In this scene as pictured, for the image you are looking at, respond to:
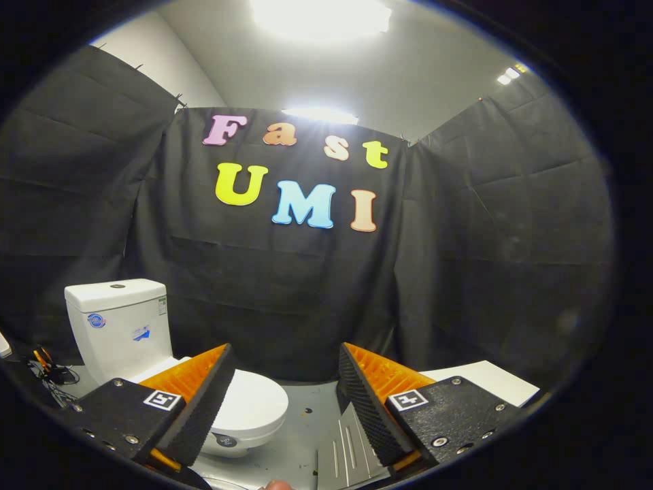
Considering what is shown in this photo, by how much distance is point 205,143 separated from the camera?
1.22 meters

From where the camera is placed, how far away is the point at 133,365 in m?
0.35

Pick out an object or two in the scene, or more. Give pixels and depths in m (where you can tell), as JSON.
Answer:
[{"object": "white toilet", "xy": [123, 333], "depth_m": 0.350}, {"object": "pale ceiling", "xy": [437, 75]}, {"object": "grey floor", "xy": [300, 422]}]

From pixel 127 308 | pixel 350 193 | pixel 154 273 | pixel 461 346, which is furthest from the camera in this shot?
pixel 350 193

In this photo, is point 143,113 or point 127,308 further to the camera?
point 143,113

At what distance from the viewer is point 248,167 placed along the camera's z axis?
1.27 meters

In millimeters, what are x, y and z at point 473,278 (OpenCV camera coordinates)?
(630, 147, 787)

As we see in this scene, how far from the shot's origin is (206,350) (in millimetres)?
1016

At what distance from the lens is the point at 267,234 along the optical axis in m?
1.21

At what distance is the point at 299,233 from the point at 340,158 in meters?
0.67

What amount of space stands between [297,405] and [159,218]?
4.588ft

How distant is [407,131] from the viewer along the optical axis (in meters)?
2.89

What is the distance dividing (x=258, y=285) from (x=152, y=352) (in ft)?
2.36

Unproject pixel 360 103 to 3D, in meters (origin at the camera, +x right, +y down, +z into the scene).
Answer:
(0.580, -2.280, 2.526)

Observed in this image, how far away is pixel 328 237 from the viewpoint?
127.7 cm

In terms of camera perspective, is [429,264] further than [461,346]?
Yes

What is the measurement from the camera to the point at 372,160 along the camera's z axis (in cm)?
146.5

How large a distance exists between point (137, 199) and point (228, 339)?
1.11 meters
